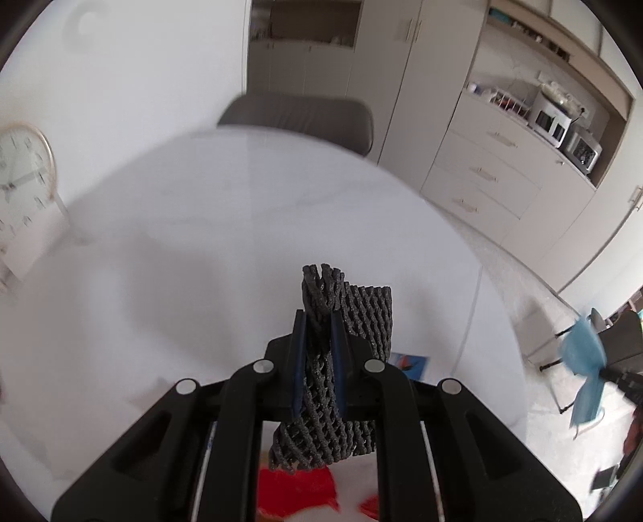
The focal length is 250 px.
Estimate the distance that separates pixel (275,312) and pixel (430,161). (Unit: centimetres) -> 167.0cm
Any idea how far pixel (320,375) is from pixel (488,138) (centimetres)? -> 171.1cm
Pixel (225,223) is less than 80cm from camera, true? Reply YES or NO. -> YES
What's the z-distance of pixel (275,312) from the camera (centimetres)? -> 28.7cm
